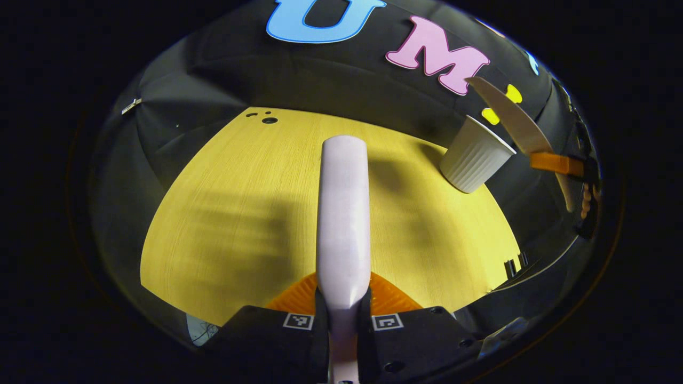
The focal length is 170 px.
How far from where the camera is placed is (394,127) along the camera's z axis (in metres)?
0.652

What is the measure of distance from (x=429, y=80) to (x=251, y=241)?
2.424 feet

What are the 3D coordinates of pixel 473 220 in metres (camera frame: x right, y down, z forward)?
(0.406, 0.087, 0.405)

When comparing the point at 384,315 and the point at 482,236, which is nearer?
the point at 384,315

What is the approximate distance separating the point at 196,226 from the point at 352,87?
2.132 ft

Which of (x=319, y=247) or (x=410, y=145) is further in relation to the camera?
(x=410, y=145)

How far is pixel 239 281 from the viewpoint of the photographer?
0.621ft

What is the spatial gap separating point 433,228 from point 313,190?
0.287m

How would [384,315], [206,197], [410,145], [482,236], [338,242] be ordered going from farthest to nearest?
[410,145] > [482,236] > [206,197] > [338,242] > [384,315]

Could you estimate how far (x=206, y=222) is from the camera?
0.234m

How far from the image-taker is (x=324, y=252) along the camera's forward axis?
0.106 meters

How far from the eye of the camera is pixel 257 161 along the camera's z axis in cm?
36.2

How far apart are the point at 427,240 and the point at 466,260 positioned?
13.7 cm

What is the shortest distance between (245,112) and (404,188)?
66.8 centimetres

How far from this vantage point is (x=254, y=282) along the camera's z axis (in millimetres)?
197

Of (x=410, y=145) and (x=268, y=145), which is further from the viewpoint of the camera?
(x=410, y=145)

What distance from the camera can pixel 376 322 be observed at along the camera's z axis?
0.061 m

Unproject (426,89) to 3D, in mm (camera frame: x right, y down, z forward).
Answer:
(315, -444, 452)

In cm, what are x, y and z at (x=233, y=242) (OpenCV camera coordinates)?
(-17.5, 8.7, 22.9)

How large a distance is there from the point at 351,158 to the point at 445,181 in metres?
0.510

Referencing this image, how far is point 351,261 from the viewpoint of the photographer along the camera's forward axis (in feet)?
0.335

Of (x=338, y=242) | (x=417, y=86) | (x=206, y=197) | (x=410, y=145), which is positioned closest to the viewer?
(x=338, y=242)

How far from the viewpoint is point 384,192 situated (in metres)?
0.391
